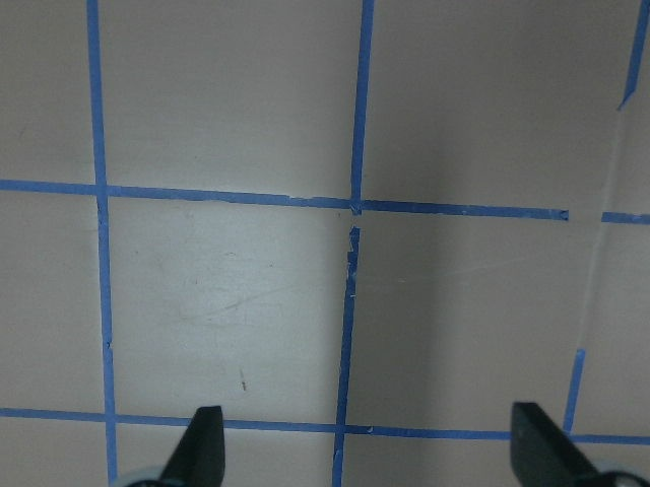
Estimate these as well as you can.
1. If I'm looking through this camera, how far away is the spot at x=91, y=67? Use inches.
The spot at x=91, y=67 appears at a camera distance of 16.5 inches.
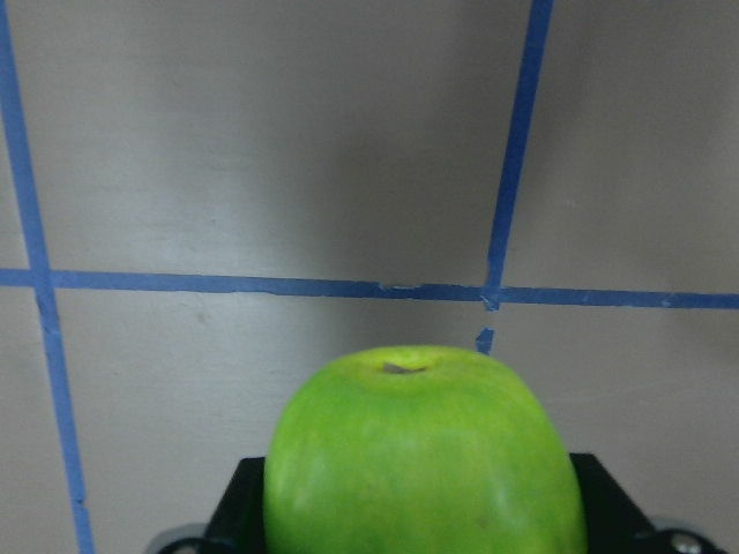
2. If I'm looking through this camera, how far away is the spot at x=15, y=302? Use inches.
The spot at x=15, y=302 appears at a camera distance of 11.1 inches.
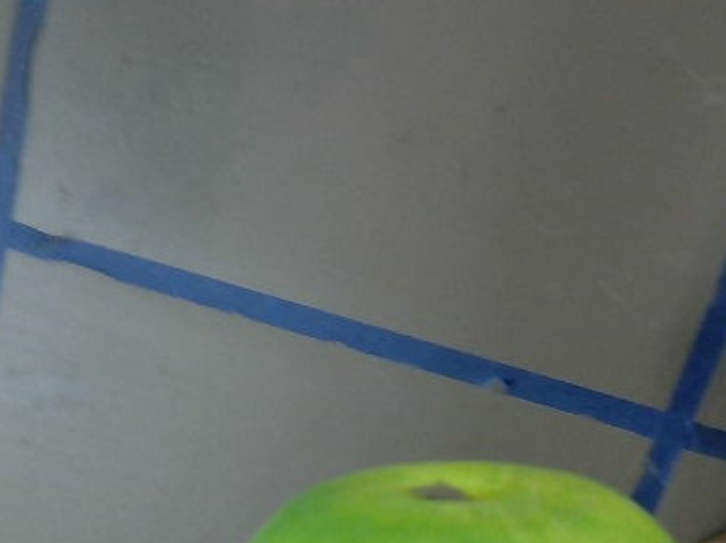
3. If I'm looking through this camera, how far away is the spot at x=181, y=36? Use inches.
The spot at x=181, y=36 appears at a camera distance of 11.2 inches.
